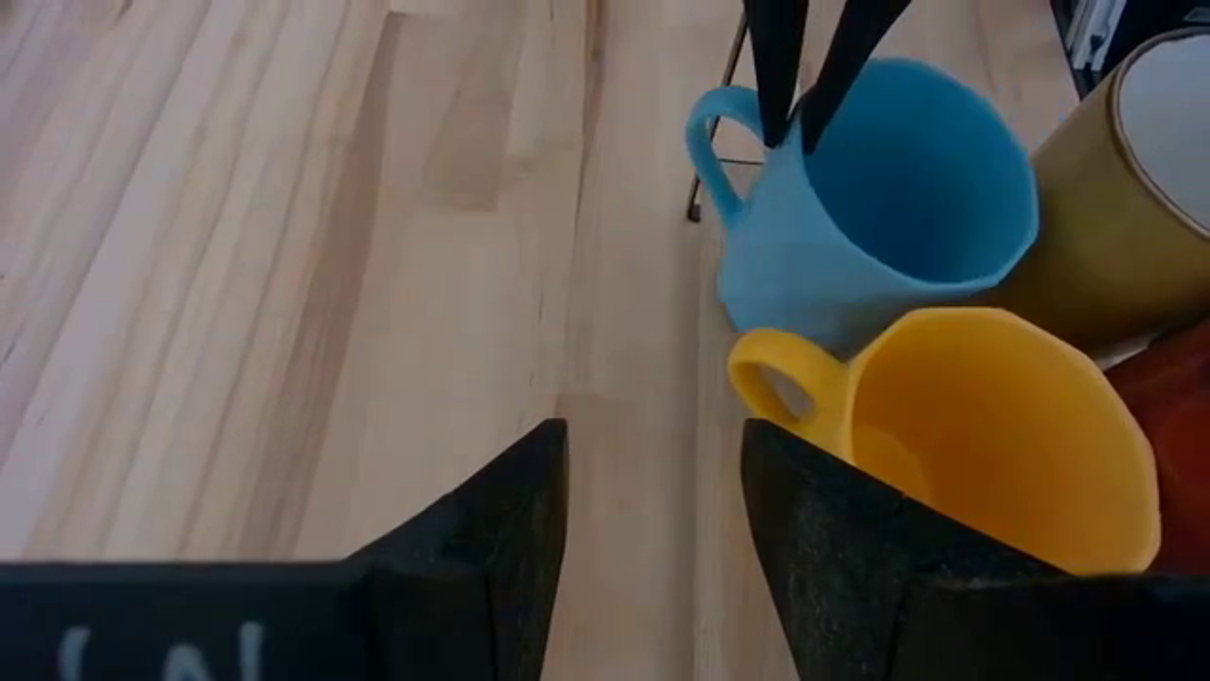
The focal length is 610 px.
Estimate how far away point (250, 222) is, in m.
0.339
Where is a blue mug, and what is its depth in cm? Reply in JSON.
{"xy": [880, 226], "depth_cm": 26.0}
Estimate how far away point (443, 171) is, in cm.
36.0
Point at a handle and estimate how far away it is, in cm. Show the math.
Location: (770, 349)
Opposite edges: (732, 348), (820, 401)
Size in pixels = √((820 - 732)² + (401 - 348)²) = 103 px
Actual size ≈ 3.4 cm
Distance = focal length · actual size / size in pixels = 610 · 3.4 / 103 = 20.1 cm
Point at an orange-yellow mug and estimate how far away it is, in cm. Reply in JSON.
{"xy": [972, 413], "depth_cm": 21.6}
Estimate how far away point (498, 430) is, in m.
0.305
